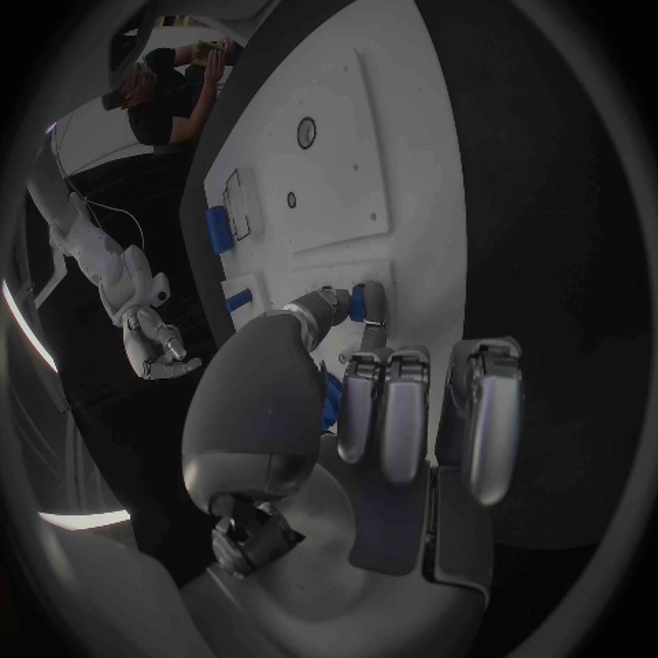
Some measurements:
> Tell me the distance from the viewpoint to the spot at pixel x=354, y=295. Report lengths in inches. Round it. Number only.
5
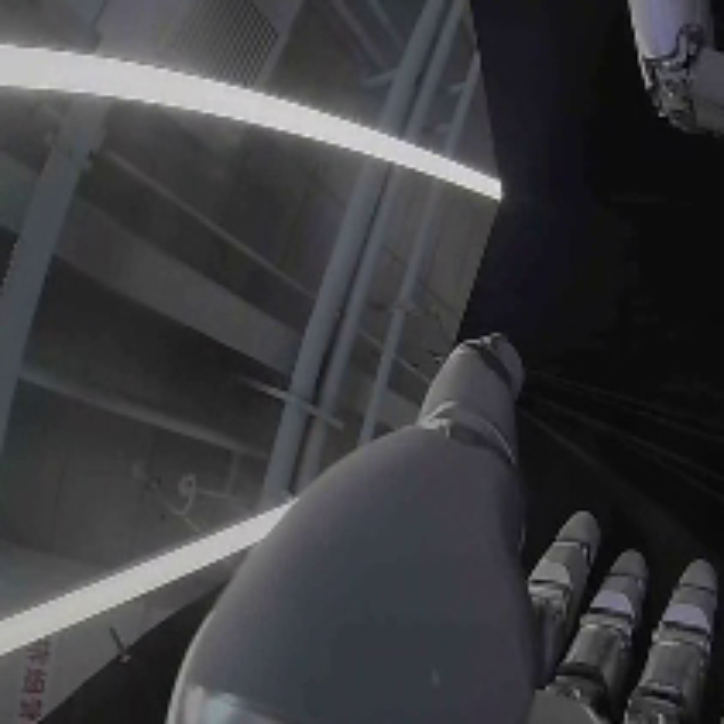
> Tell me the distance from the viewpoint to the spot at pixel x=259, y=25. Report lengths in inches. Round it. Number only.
96
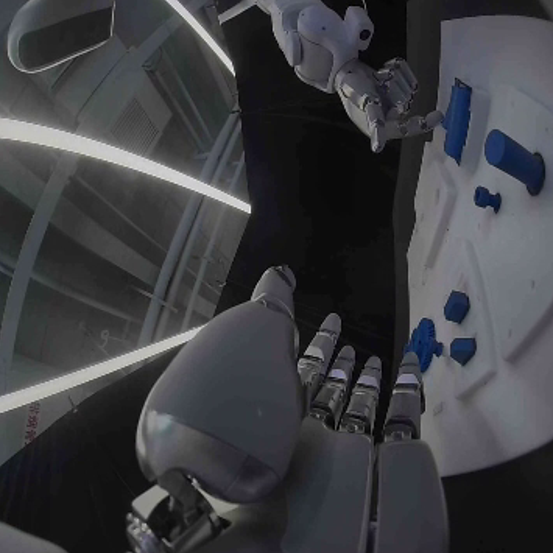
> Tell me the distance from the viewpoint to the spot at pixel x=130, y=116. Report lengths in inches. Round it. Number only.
71
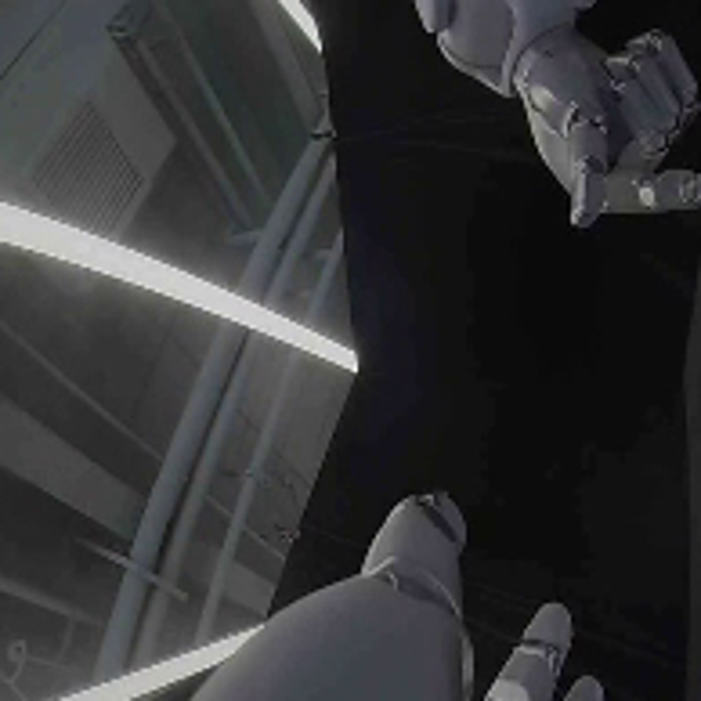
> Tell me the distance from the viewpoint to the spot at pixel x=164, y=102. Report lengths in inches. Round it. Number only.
108
